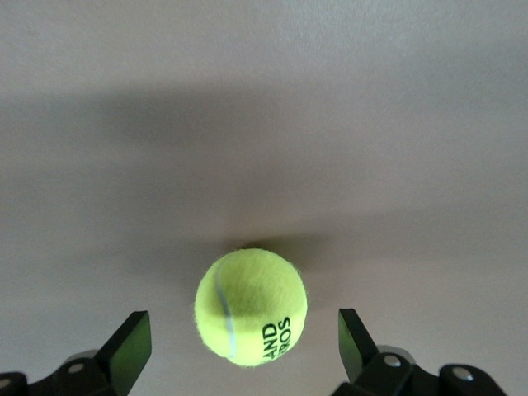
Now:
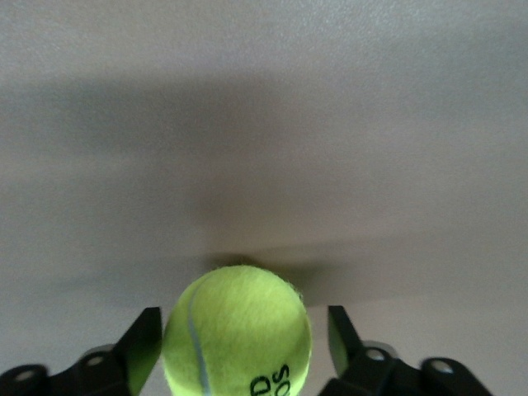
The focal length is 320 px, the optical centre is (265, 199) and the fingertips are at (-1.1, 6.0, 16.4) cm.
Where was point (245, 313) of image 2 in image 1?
[258, 279]
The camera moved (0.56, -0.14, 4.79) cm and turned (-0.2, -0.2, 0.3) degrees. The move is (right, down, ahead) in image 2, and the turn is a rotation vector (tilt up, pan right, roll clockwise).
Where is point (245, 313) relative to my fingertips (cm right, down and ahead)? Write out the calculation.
Match in image 1: (258, 279)
Lens distortion: small
With the camera's turn undone = (258, 279) rotated by (0.2, 0.2, -0.3) degrees = (260, 278)
Parallax in y = 278 − 313 = -35 px
Pixels from centre = 278 − 199 = 79 px
Depth = (focal length × move down − pixels from centre × move ahead) / parallax = (320 × (-0.14) − 79 × 4.79) / (-35) = (-44.8 − 378.41) / (-35) = -423.21 / (-35) = 12.1 cm
Right of the camera = (x − centre x) × depth / focal length = (245 − 265) × 12.1 / 320 = -0.8 cm
Down from the camera = (y − centre y) × depth / focal length = (313 − 199) × 12.1 / 320 = 4.3 cm
Offset = (right, down, depth) − fingertips = (-0.8, 4.3, 12.1) − (-1.1, 6.0, 16.4) = (0.3, -1.7, -4.3) cm
Between the fingers? no
